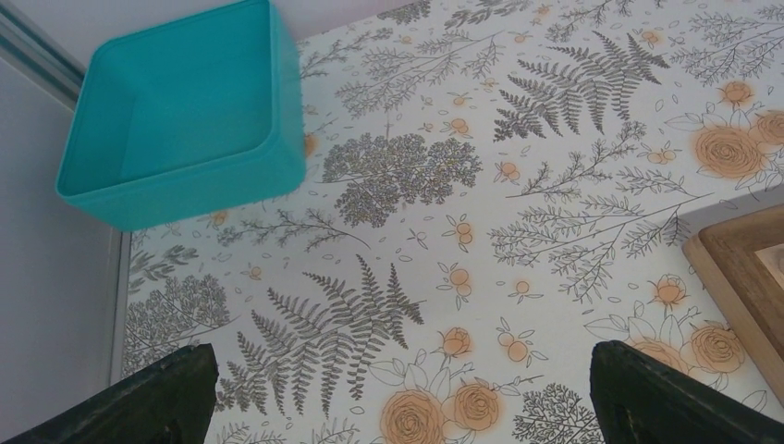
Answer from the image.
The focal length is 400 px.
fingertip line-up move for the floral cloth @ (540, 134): 4.4 inches right, 0.0 inches up
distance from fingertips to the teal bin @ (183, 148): 14.2 inches
